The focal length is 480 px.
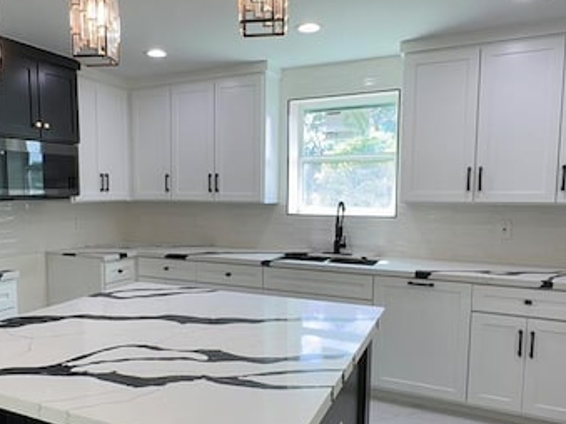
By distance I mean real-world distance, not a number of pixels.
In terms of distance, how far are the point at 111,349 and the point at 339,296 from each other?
2.11 m

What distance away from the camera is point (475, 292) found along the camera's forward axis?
302 centimetres

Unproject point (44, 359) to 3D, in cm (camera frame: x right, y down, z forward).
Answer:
(-70, 43, 132)

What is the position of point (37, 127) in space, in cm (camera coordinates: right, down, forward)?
(-180, -62, 337)

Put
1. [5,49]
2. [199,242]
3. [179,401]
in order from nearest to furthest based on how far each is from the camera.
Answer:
[179,401]
[5,49]
[199,242]

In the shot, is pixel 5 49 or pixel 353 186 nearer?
pixel 5 49

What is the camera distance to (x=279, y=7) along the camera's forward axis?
125cm

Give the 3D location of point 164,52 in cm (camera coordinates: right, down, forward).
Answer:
(-89, -117, 352)

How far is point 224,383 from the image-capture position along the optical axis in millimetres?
1203

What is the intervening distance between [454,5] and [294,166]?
1.80m

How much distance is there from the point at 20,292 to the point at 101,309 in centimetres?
226

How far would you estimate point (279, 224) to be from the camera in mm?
4226

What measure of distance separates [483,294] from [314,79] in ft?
7.00

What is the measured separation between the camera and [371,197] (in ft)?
13.1

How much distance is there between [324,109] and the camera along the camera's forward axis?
4138 mm

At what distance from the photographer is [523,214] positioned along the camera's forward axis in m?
3.47

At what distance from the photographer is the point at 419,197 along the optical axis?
136 inches

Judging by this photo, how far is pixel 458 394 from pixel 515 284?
79 cm

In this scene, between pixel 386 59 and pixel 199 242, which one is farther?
pixel 199 242

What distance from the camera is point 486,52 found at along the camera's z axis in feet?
10.6

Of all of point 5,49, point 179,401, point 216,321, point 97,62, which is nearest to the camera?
point 179,401

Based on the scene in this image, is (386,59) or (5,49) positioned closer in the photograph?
(5,49)

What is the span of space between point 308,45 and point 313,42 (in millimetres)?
83
